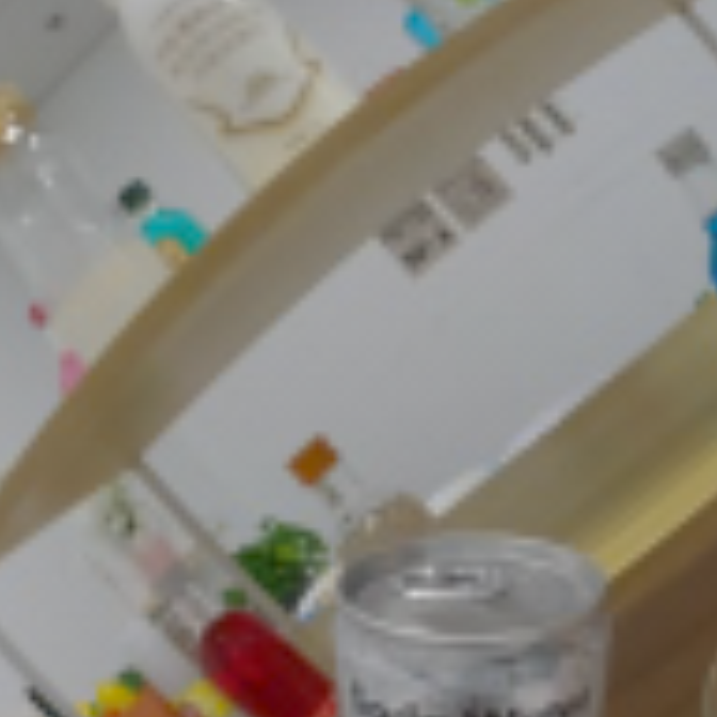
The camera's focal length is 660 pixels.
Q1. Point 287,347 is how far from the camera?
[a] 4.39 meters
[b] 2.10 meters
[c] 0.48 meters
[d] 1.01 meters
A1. b

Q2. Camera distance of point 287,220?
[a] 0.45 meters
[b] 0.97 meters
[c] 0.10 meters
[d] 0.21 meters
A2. d

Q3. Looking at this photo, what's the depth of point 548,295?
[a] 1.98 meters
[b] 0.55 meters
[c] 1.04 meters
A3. a

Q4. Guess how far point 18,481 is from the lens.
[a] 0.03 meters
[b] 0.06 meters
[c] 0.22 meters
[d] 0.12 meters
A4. c

